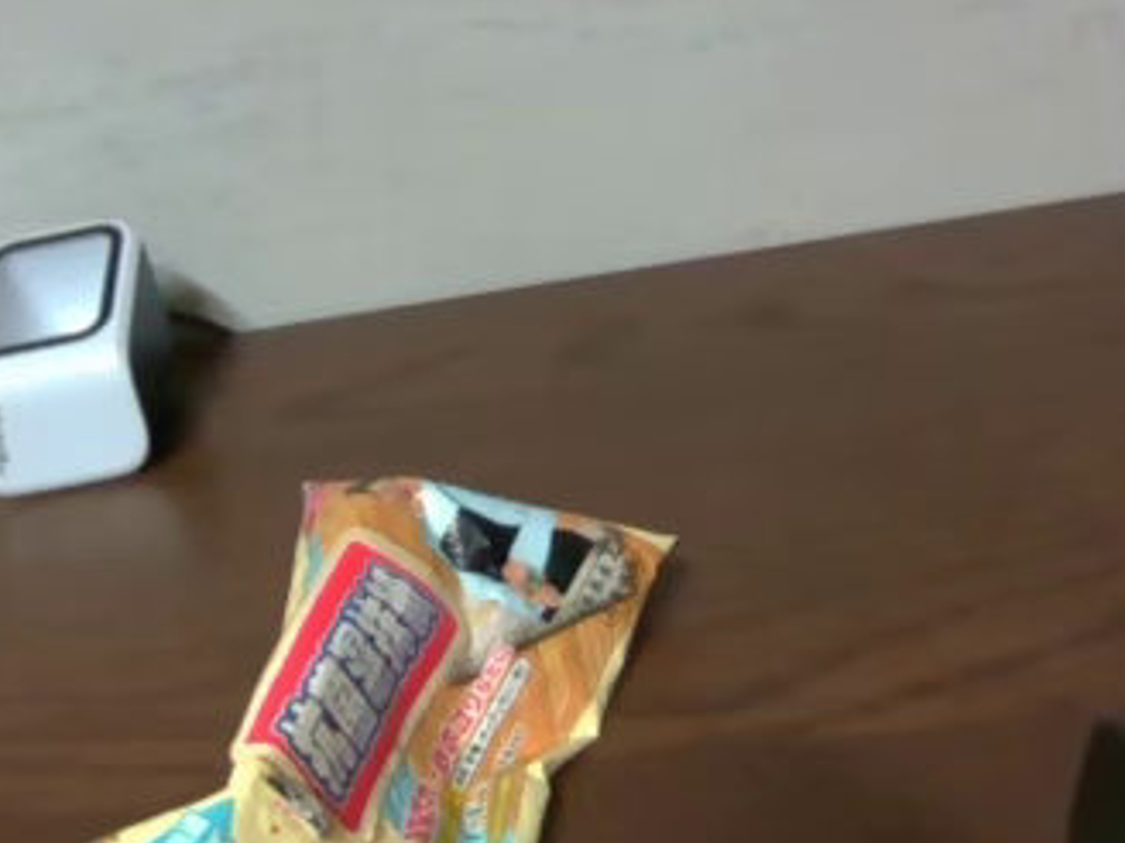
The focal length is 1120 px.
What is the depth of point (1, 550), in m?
0.477
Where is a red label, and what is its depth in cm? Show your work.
Pixel: (375, 635)
Edges: (287, 651), (407, 711)
Span in pixels = √((407 − 287)² + (711 − 651)²) = 134 px
Physical span ≈ 3.7 cm
Distance from the camera = focal length × physical span ÷ span in pixels = 1120 × 3.7 ÷ 134 = 30.9 cm
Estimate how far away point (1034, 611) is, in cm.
33.5
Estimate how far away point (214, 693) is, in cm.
37.2
